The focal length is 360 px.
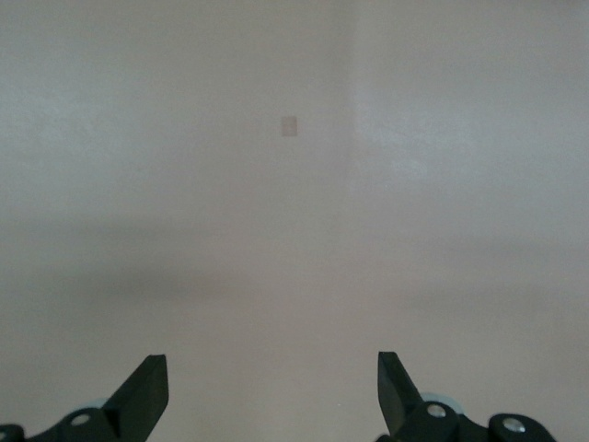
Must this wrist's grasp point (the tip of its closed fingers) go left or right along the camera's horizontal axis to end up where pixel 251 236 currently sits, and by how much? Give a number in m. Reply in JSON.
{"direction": "left", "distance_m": 0.062}

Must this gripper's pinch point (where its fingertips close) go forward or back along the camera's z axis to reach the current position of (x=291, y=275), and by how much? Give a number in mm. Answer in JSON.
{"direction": "forward", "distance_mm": 412}

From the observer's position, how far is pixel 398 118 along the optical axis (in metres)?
0.55

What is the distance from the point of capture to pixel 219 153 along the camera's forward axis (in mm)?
541

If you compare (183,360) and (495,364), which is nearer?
(183,360)

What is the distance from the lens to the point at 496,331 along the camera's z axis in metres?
0.62

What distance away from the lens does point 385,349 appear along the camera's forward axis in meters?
0.61

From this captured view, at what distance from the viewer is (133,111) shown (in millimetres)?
524

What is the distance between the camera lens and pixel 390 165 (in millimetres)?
563

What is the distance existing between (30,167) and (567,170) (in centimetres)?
84.4

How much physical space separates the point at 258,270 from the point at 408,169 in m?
0.29

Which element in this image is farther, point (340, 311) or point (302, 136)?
point (340, 311)

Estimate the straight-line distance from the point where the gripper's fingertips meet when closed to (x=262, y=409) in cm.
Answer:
51.3

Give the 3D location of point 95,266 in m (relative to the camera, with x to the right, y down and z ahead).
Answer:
(-0.315, 0.065, 0.552)

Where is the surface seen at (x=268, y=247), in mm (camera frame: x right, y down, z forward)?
(-46, 35, 567)

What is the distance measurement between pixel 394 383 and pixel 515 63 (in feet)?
2.01

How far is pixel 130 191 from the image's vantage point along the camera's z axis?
0.54m

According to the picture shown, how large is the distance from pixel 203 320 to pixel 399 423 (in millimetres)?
502

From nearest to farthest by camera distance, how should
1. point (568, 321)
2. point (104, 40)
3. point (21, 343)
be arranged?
point (104, 40), point (21, 343), point (568, 321)

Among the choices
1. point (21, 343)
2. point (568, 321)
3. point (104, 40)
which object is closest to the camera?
point (104, 40)

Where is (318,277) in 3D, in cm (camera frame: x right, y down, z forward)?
(3.5, 8.5, 58.0)

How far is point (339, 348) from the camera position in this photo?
60.1 centimetres

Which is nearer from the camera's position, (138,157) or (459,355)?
(138,157)

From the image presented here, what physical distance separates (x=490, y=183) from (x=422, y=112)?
162 mm

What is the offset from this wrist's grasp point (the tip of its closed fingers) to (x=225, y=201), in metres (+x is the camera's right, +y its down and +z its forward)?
(-0.100, -0.099, 0.388)

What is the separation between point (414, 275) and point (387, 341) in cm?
12.1

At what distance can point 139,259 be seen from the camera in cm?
55.5
